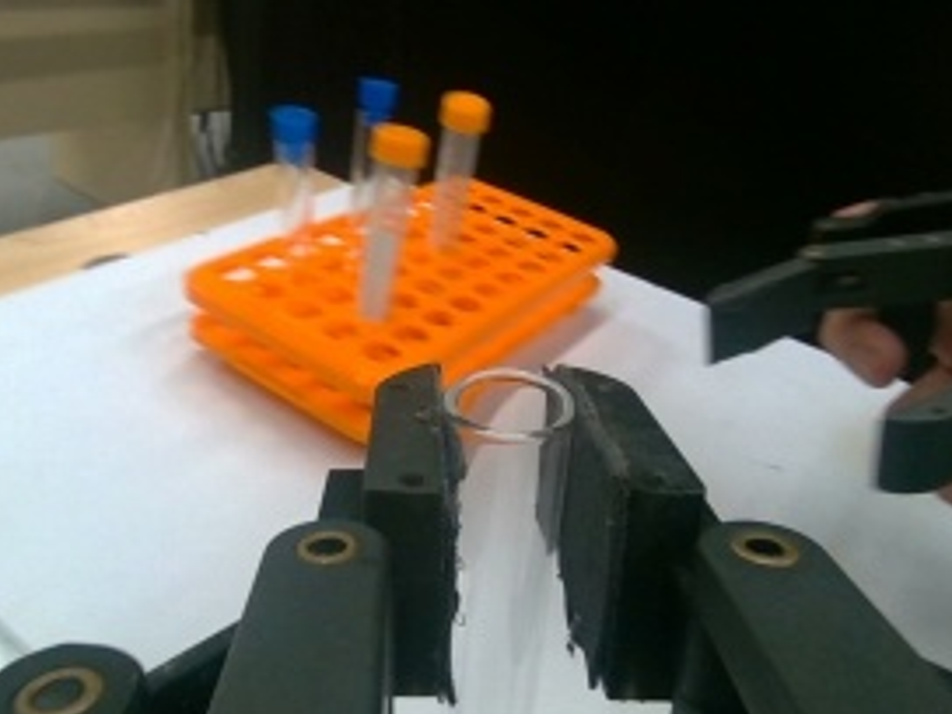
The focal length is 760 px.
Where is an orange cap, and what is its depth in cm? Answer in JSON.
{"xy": [463, 106], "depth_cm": 35.8}
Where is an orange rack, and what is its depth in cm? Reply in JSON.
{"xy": [484, 292], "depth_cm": 39.3}
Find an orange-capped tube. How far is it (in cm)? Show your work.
Pixel: (400, 145)
Edges: (385, 314), (402, 126)
Span in pixels = √((402 - 385)² + (314 - 126)²) = 189 px
Real span ≈ 8.0 cm
Depth = focal length · real span / span in pixels = 760 · 8.0 / 189 = 32.2 cm
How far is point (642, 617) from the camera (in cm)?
8.1
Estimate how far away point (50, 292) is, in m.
0.413
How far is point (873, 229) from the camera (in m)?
0.254
